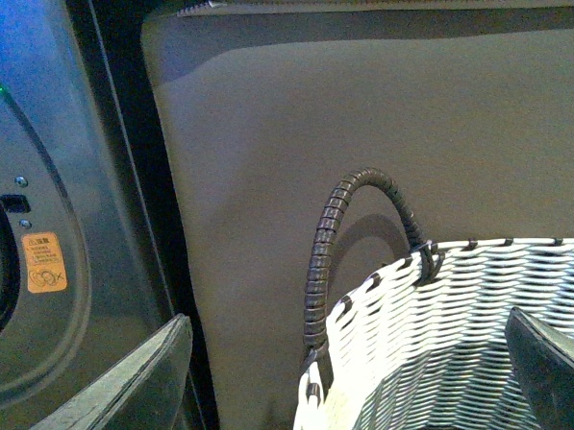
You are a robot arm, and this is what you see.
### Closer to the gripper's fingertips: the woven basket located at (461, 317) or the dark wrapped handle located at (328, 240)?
The dark wrapped handle.

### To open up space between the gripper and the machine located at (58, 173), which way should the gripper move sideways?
Right.

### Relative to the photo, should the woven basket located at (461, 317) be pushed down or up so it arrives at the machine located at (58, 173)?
Up.

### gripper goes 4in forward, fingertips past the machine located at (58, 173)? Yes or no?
No.

